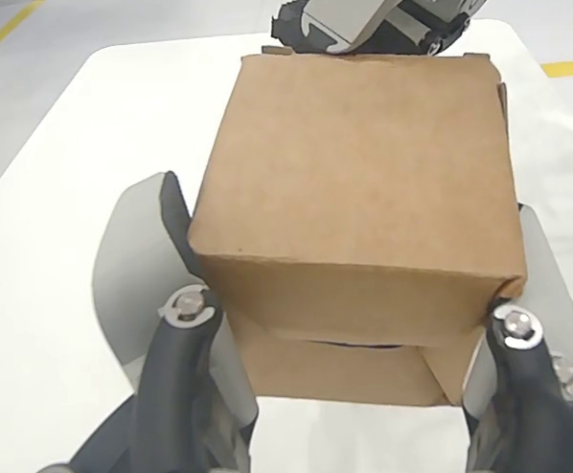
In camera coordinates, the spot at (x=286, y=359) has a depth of 5.1 in.
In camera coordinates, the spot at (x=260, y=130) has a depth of 4.6 in.
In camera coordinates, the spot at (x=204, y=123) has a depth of 20.3 in.
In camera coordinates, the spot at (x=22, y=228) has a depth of 17.4 in.
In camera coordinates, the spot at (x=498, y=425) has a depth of 3.1 in.
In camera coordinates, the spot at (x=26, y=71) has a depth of 86.6 in.
